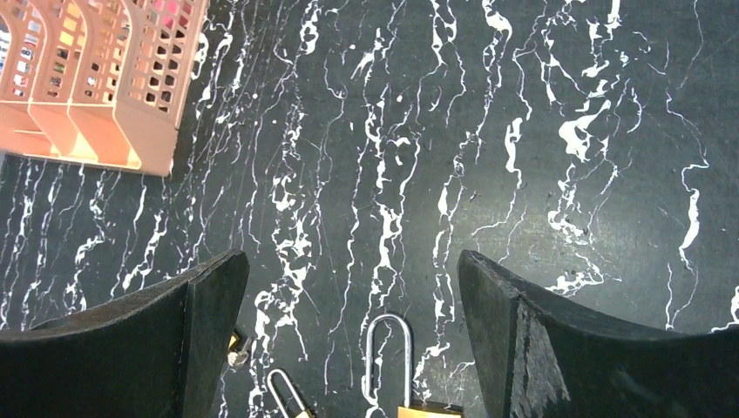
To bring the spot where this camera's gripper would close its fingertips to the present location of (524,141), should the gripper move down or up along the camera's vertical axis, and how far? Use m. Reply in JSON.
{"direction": "up", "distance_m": 0.084}

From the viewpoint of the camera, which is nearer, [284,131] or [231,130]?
[284,131]

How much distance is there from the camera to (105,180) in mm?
544

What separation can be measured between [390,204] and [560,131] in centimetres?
17.2

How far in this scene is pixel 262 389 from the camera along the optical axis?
0.407 m

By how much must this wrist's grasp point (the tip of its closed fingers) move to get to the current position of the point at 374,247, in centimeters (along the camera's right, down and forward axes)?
(1.2, 1.8, 23.7)

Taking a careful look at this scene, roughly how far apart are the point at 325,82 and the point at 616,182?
1.027ft

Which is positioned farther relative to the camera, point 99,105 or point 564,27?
point 99,105

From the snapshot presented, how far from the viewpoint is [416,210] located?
14.84 inches

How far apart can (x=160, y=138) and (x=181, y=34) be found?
149 mm

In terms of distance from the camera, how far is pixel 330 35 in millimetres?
444

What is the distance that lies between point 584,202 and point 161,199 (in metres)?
0.494

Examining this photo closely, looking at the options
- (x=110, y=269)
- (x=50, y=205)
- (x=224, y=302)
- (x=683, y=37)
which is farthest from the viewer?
(x=50, y=205)

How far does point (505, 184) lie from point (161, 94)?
17.30 inches

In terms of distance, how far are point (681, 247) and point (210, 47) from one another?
569 millimetres

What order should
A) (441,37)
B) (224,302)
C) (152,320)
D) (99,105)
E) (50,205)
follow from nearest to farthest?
(152,320)
(224,302)
(441,37)
(99,105)
(50,205)

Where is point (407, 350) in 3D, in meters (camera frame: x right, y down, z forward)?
(0.035, 0.130, 0.357)

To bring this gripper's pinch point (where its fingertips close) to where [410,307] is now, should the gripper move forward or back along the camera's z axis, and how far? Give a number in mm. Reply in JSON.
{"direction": "forward", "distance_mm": 216}

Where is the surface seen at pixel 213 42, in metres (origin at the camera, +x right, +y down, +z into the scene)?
(-0.212, -0.231, 0.508)

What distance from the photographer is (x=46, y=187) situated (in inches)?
23.18

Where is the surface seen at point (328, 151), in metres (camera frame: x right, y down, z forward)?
(-0.046, -0.068, 0.421)

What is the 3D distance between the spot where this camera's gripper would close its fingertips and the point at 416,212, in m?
0.234

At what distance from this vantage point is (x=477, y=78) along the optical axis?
0.374m

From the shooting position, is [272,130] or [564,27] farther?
[272,130]

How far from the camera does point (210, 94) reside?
19.55 inches

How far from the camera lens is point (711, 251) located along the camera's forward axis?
0.290 metres

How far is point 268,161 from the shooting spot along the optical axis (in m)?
0.447
